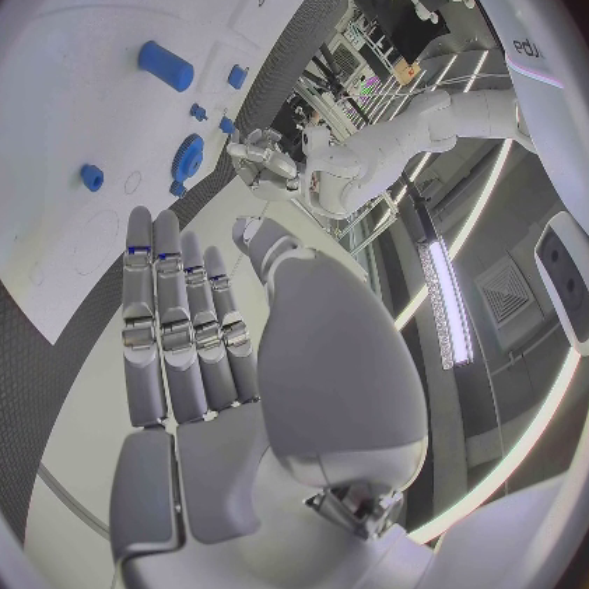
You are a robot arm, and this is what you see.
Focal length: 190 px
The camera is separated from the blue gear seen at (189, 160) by 22 cm.
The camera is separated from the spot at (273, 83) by 36 cm.
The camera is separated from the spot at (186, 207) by 39 cm.
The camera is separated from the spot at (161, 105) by 11 cm.
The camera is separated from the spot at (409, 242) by 227 cm.
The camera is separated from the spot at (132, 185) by 14 cm.
